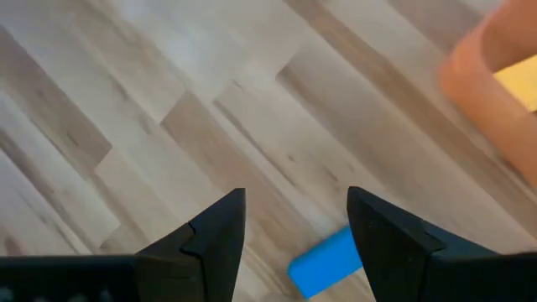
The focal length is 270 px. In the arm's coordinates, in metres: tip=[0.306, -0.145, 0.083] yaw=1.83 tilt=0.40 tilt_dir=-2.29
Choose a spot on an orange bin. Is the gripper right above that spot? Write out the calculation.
Orange bin: pixel (498, 44)
Going straight down, the gripper lands at: (317, 172)
Error right in the image ≈ 0.115 m
Error up in the image ≈ 0.085 m
Image right, in the arm's axes = (cos(yaw), sin(yaw)) = (cos(1.83), sin(1.83)) = (-0.256, 0.967)
Image up, in the arm's axes = (-sin(yaw), cos(yaw)) = (-0.967, -0.256)
Move = error right × image right + error up × image up = 0.115 × (-0.256, 0.967) + 0.085 × (-0.967, -0.256) = (-0.112, 0.089) m
Goal = tip + move = (0.306, -0.145) + (-0.112, 0.089) = (0.194, -0.056) m
Distance to move = √((-0.112)² + 0.089²) = 0.143 m
Lined up (within 0.02 m)? 0.143 ≥ 0.02, so no
